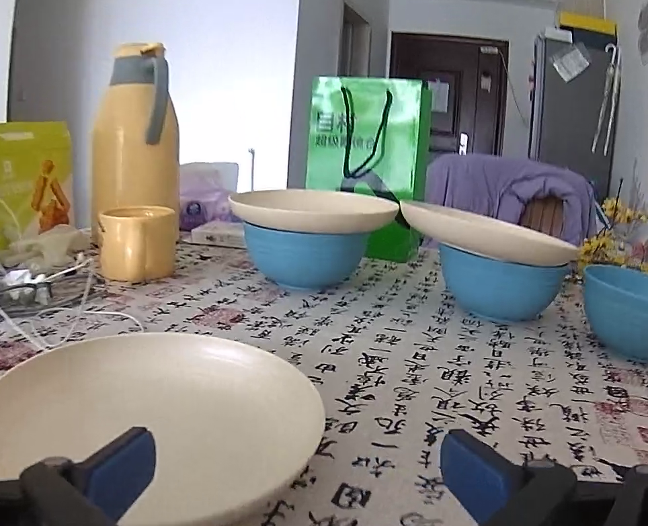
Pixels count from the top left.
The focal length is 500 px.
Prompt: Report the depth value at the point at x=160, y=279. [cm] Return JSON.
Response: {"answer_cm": 56}

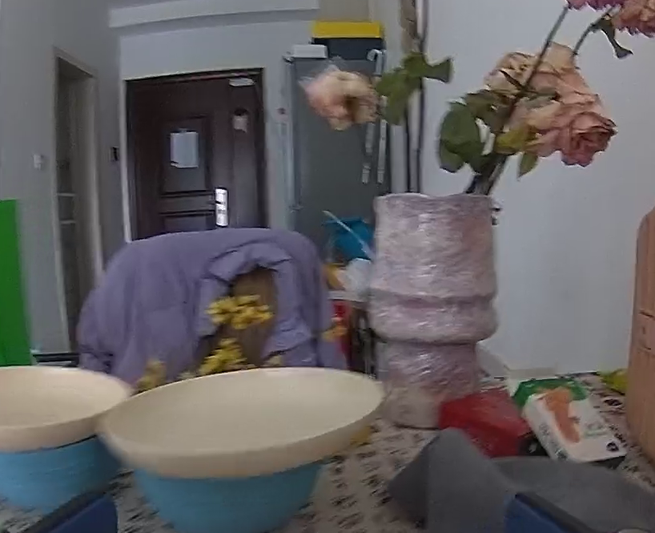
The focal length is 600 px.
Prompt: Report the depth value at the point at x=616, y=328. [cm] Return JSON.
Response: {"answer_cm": 85}

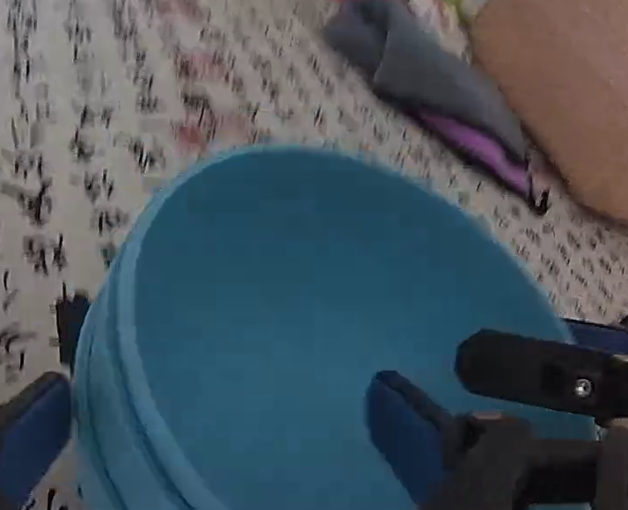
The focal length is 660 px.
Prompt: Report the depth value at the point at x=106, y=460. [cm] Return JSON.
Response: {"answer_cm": 13}

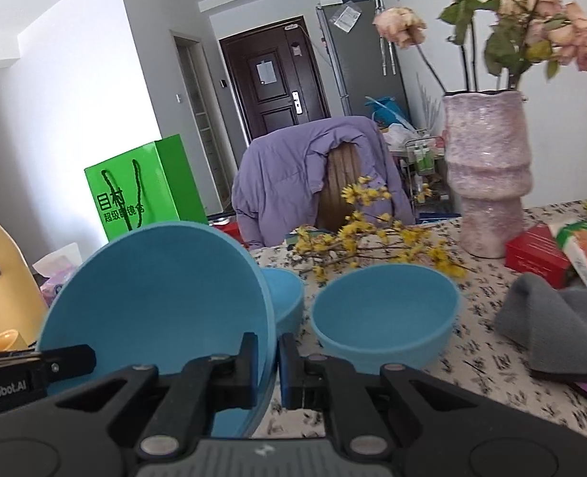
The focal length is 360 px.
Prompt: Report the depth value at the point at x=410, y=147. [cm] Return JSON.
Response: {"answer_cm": 182}

